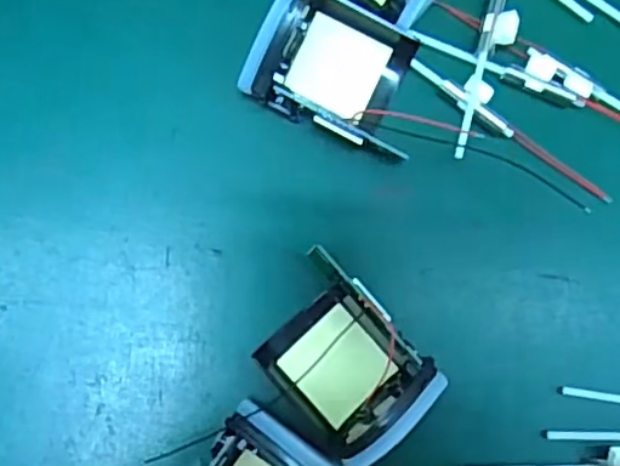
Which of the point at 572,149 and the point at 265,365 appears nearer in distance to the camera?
the point at 265,365

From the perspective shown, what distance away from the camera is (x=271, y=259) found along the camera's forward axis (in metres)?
0.21

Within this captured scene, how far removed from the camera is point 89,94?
0.21 metres

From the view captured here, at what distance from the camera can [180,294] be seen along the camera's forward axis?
0.678 feet

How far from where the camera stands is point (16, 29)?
21.3cm

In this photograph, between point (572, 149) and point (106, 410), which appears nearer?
point (106, 410)

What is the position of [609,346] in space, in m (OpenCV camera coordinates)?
(0.090, 0.034, 0.217)

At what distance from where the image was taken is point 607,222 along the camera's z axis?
220 millimetres

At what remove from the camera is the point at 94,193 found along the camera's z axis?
0.21m

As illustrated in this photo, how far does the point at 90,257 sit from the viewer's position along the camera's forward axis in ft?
0.68

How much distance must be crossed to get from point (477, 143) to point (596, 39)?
5.2 centimetres

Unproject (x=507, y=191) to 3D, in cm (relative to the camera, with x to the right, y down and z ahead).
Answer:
(5.9, -1.3, 21.7)

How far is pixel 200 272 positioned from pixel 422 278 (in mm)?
65

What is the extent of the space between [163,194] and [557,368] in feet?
0.41

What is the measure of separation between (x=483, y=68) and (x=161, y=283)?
114 millimetres

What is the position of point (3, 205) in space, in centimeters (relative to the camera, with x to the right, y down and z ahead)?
(-8.7, -0.8, 20.7)

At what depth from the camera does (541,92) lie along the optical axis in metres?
0.22

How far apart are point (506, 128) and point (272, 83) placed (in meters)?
0.07

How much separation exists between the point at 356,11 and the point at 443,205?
0.06 meters

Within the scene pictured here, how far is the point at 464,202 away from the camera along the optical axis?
0.713 ft
